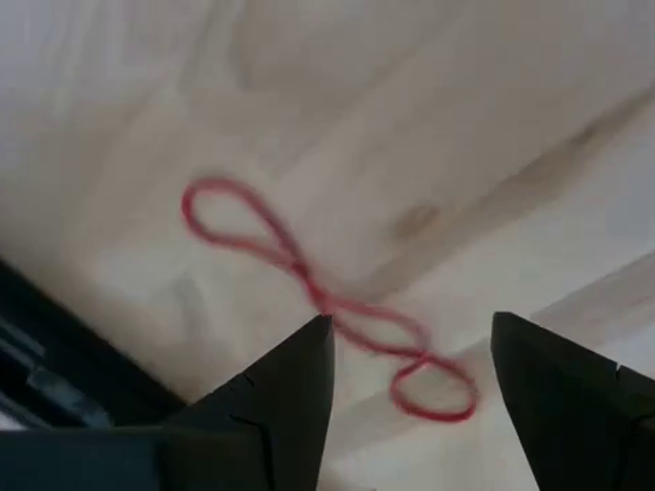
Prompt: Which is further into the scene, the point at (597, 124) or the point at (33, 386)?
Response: The point at (33, 386).

